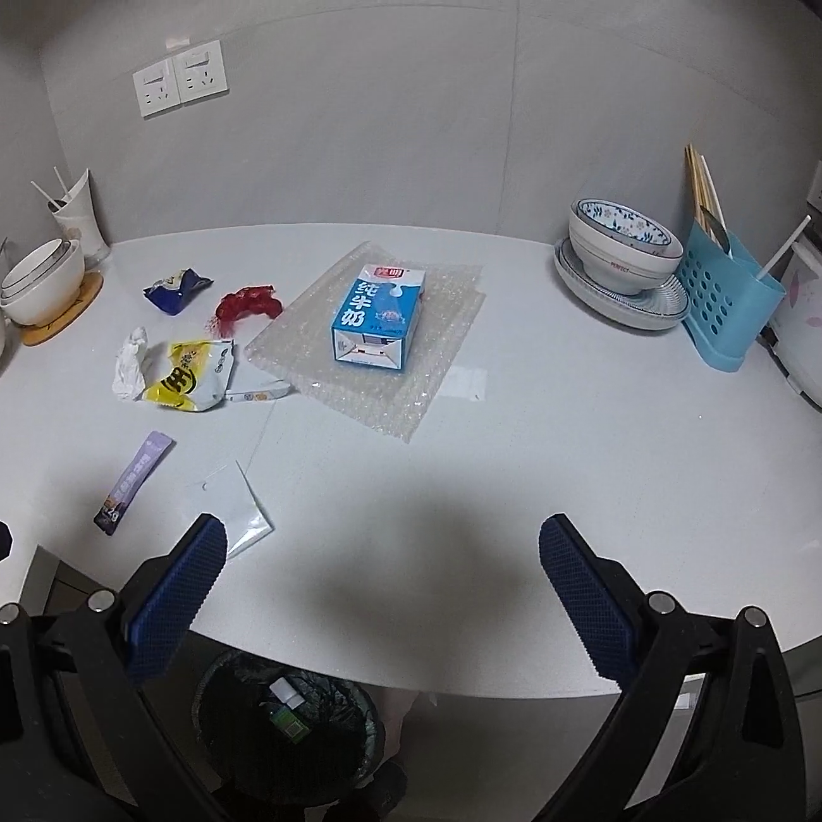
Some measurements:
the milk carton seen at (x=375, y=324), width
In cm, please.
Roughly 6.9 cm.
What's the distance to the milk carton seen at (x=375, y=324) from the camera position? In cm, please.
Roughly 32.0 cm from the viewpoint.
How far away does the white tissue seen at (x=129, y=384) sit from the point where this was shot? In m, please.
I'd estimate 0.342 m.
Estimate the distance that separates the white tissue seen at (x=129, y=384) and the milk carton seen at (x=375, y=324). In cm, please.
It comes to 26.2 cm.
